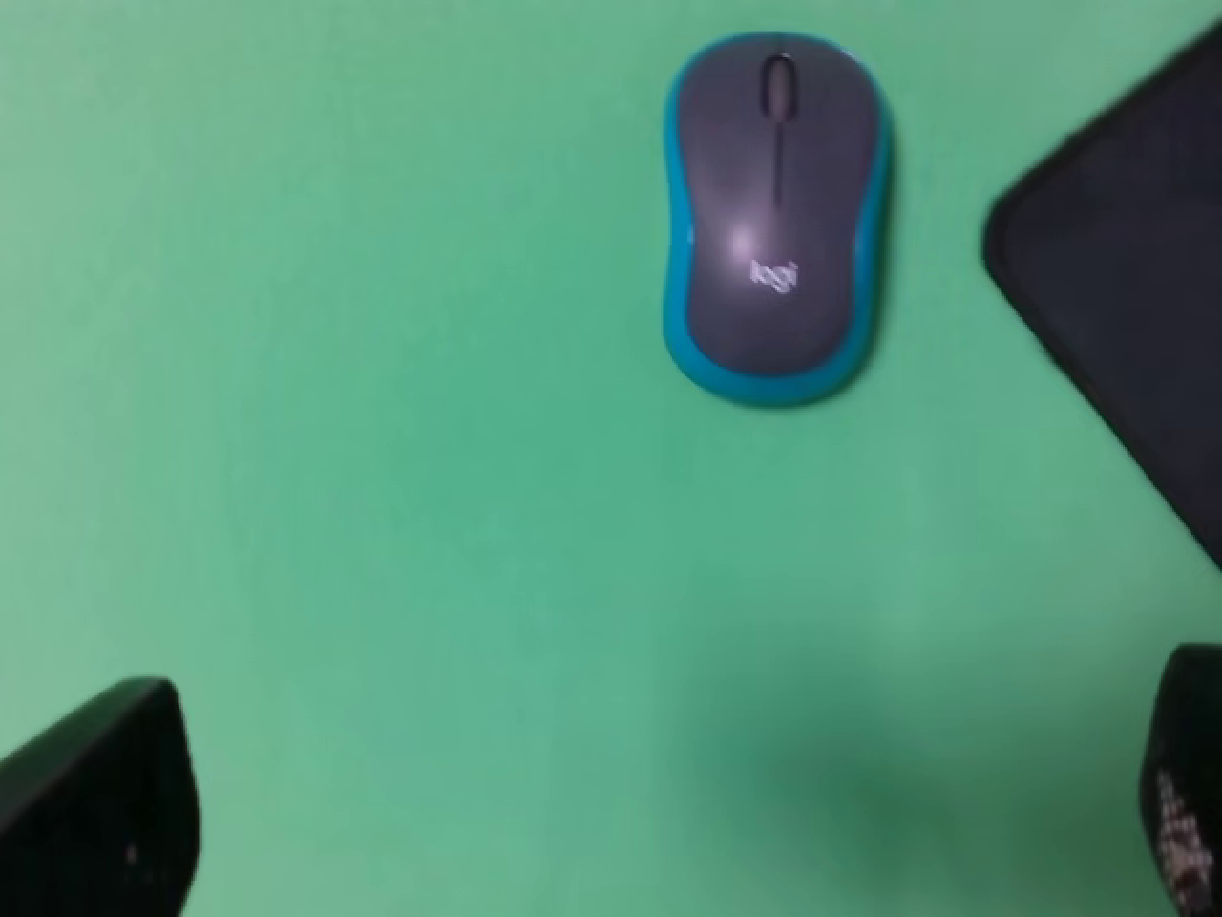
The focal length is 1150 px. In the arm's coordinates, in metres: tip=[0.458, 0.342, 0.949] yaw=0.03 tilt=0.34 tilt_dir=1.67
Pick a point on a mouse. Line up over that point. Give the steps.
Mouse: pixel (778, 119)
Going straight down, the gripper lands at: (648, 518)
Error right in the picture ≈ 0.034 m
Error up in the picture ≈ 0.105 m
Picture right, in the arm's axes = (cos(yaw), sin(yaw)) = (cos(0.03), sin(0.03)) = (1.000, 0.030)
Picture up, in the arm's axes = (-sin(yaw), cos(yaw)) = (-0.030, 1.000)
Move = error right × picture right + error up × picture up = 0.034 × (1.000, 0.030) + 0.105 × (-0.030, 1.000) = (0.031, 0.106) m
New position = tip + move = (0.458, 0.342) + (0.031, 0.106) = (0.489, 0.448) m
Distance to move = √(0.031² + 0.106²) = 0.110 m
Lined up before the move (within 0.02 m)? 0.110 ≥ 0.02, so no
